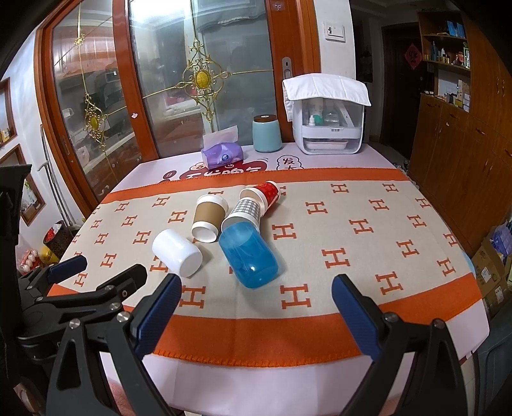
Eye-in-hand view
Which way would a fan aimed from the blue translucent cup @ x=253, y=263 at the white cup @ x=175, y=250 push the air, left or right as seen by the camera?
left
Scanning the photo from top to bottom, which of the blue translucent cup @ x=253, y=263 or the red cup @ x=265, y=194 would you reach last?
the blue translucent cup
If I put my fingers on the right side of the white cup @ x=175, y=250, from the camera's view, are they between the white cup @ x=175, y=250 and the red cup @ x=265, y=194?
yes
